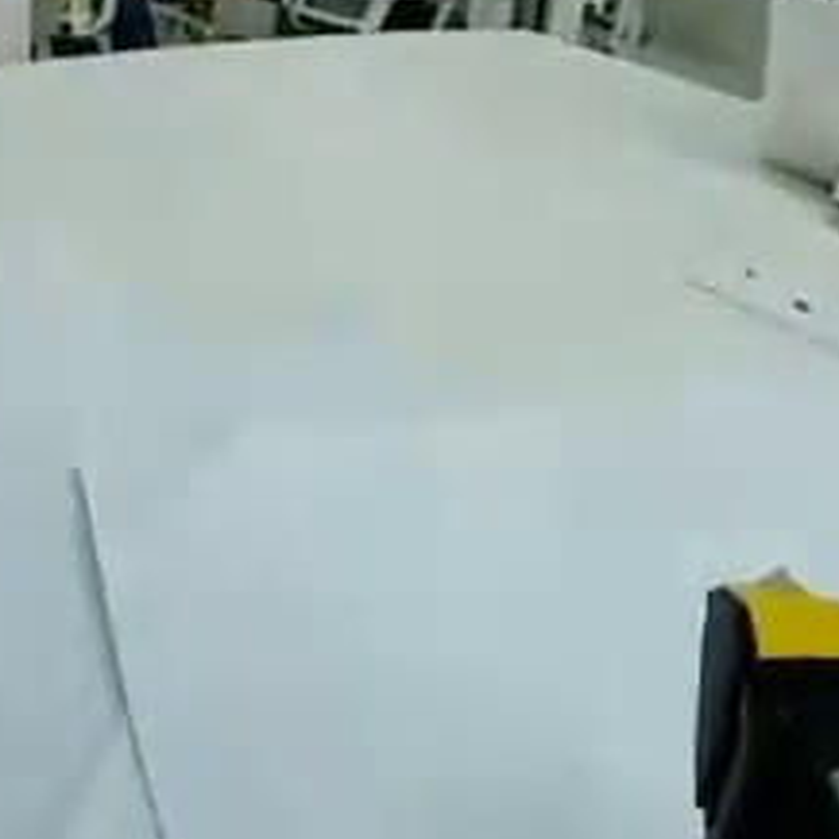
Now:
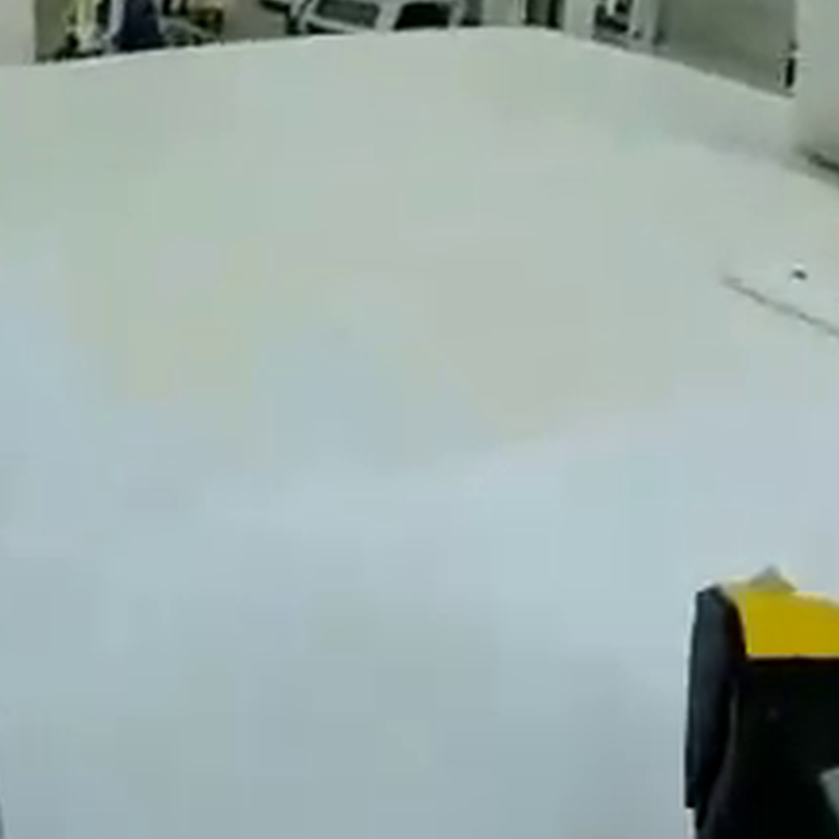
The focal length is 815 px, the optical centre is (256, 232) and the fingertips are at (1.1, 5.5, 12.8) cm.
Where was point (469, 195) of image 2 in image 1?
[458, 195]
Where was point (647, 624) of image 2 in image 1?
[628, 617]
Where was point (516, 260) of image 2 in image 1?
[499, 255]
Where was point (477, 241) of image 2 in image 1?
[465, 237]
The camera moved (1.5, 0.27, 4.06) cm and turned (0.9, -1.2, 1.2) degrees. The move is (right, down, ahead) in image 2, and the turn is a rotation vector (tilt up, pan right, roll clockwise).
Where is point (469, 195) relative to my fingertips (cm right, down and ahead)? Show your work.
In image 1: (458, 195)
Lens distortion: small
Corrected for the turn = (458, 195) rotated by (-0.9, 1.2, -1.2) degrees = (475, 203)
Disparity in y = 203 - 195 = 8 px, too small to triangulate
Estimated depth: about 35.7 cm
Right of the camera: about 9.6 cm
Down from the camera: about -1.7 cm
From the fingertips = (right, down, depth) - fingertips = (9.6, -1.7, 35.7) - (1.1, 5.5, 12.8) = (8.5, -7.2, 22.9) cm
Would the fingertips close on that exact spot? no
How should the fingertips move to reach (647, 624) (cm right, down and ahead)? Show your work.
In image 1: (628, 617)
Lens distortion: too large to triangulate
Estimated depth: about 13.3 cm
Right of the camera: about 7.7 cm
Down from the camera: about 7.7 cm
From the fingertips = (right, down, depth) - fingertips = (7.7, 7.7, 13.3) - (1.1, 5.5, 12.8) = (6.6, 2.2, 0.5) cm
Would the fingertips close on that exact spot? no
